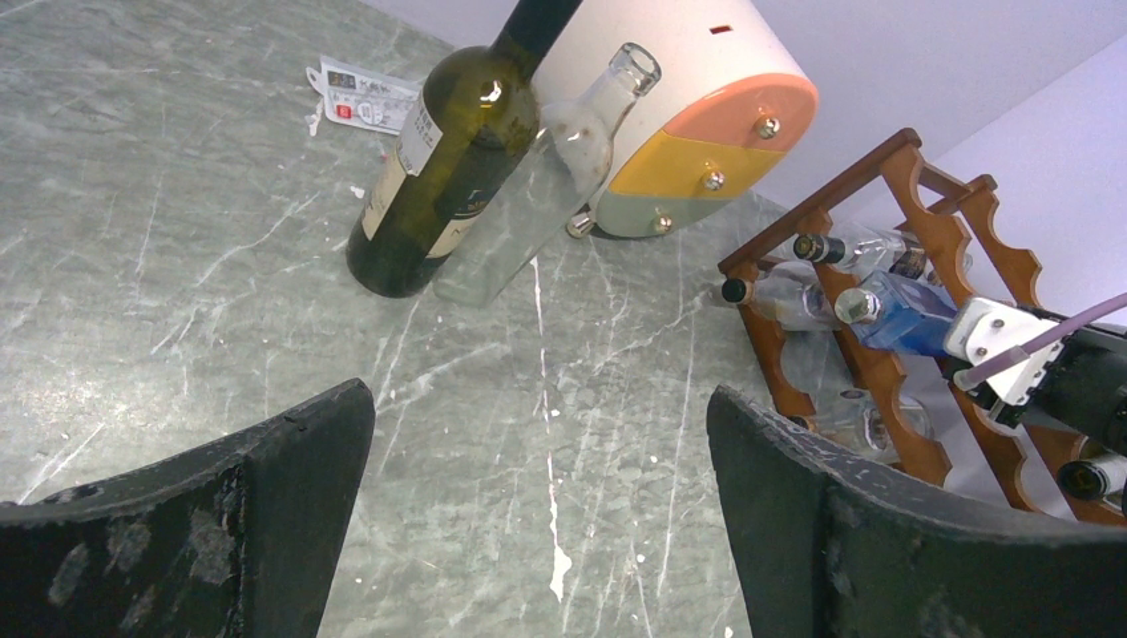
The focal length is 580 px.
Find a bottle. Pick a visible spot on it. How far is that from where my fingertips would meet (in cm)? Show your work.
Where the fingertips would meet: pixel (538, 390), depth ≈ 14.9 cm
Bottle: pixel (471, 126), depth ≈ 33.2 cm
Forward = object depth − fingertip depth = 33.2 − 14.9 = 18.3 cm
Right of the fingertips ≈ -4.7 cm
Down from the fingertips ≈ -13.1 cm
Distance = √(forward² + right² + down²) = √(18.3² + (-4.7)² + (-13.1)²) = 23.0 cm
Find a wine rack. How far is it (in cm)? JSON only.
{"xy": [893, 162], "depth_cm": 59.6}
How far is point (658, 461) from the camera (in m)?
0.547
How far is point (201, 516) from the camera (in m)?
0.078
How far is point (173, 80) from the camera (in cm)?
45.5
